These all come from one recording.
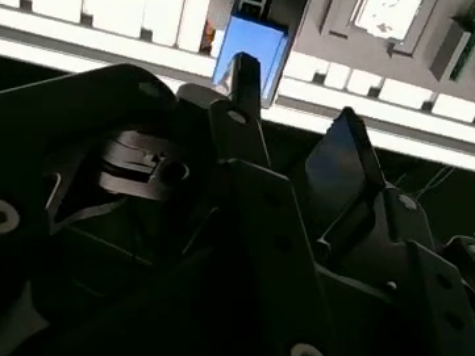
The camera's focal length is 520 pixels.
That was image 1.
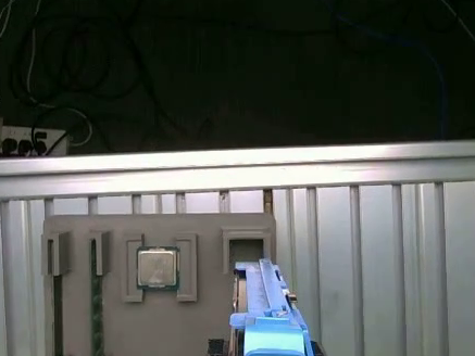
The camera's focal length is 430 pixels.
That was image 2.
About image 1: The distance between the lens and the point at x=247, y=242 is 8.0 centimetres.
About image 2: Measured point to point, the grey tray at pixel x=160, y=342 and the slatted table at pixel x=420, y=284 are 24.0 centimetres apart.
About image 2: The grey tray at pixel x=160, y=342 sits 37.6 centimetres from the camera.
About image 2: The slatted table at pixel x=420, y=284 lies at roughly 38.6 centimetres from the camera.
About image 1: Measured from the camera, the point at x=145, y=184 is 10.8 centimetres away.
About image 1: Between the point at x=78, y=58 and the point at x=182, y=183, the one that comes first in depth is the point at x=182, y=183.
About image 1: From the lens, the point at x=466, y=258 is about 11.7 centimetres away.
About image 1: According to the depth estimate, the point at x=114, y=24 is 33.6 centimetres from the camera.
